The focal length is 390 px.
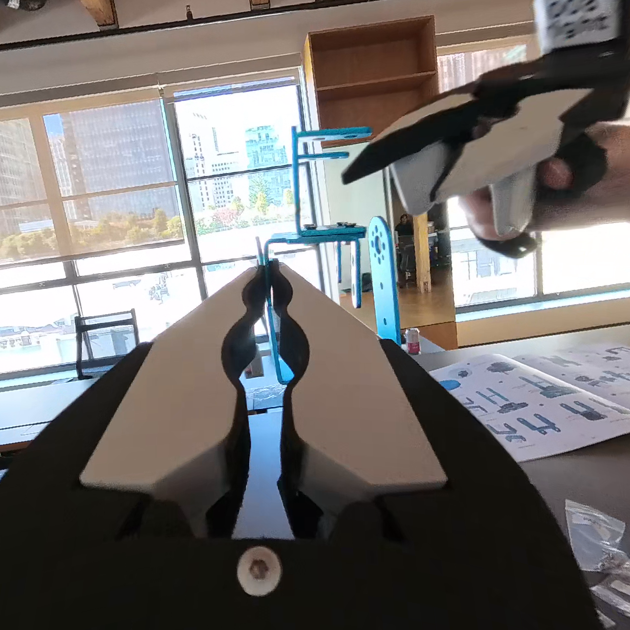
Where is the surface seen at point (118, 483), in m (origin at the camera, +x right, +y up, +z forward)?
(-0.033, -0.028, 0.062)

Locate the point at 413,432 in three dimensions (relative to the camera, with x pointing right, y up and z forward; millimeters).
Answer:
(18, -22, 76)

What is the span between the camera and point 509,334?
3.909 m

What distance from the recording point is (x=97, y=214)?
3372 mm

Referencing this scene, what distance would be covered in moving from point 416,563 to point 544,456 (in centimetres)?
51.9

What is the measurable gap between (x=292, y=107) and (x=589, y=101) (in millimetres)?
3749

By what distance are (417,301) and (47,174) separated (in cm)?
349.6

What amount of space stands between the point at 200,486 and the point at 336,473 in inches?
0.96

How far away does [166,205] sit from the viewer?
346.1 centimetres

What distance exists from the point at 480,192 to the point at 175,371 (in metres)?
0.231

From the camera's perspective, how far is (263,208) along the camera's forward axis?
3.632m

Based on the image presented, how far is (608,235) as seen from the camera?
4.182 m

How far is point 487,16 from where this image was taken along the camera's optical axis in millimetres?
3289

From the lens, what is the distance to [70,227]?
3.358m

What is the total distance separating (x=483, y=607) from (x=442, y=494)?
0.017m

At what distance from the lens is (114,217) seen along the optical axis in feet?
11.176

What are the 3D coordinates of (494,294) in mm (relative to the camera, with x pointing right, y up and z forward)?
(1799, 215, 4188)

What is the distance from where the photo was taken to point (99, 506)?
0.059 metres
